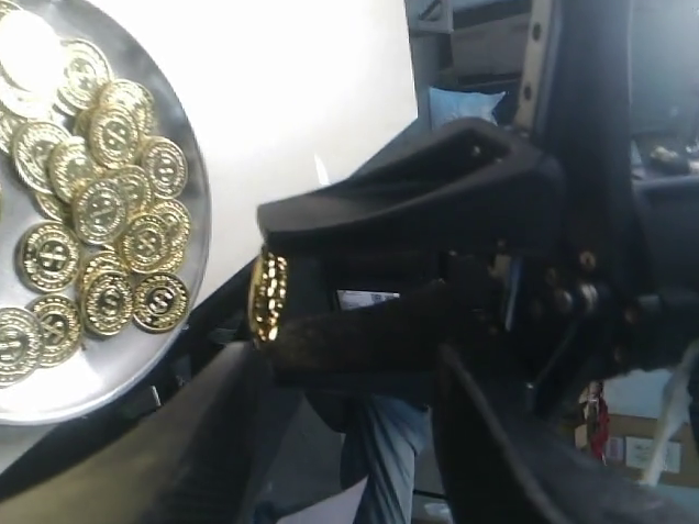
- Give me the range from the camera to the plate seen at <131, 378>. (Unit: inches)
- 11.5 inches
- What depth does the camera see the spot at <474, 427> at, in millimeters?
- 95 millimeters
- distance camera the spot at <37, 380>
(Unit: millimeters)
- 251 millimeters
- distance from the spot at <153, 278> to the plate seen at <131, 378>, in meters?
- 0.058 meters
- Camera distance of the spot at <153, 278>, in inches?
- 12.5 inches
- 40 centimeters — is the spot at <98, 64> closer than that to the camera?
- yes
